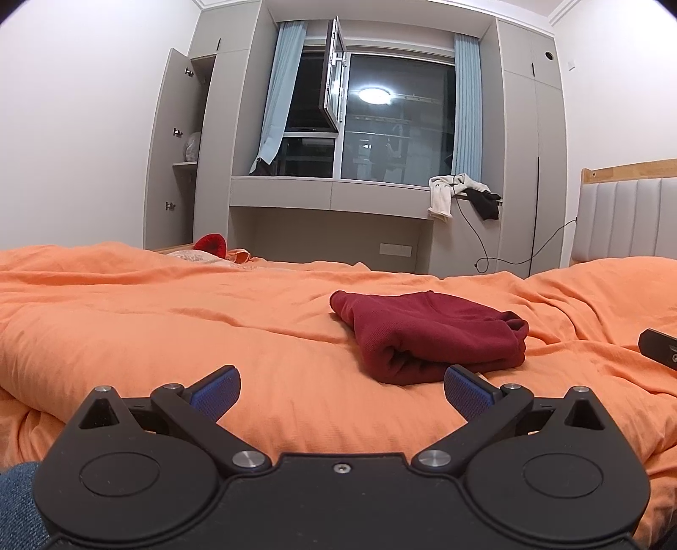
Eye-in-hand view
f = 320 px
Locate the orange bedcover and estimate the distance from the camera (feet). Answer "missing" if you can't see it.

x=169, y=322, 1.1 feet

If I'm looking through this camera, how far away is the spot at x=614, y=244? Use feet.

3.8

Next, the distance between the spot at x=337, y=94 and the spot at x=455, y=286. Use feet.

7.9

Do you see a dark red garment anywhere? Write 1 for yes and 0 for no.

1

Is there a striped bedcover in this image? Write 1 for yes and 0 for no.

0

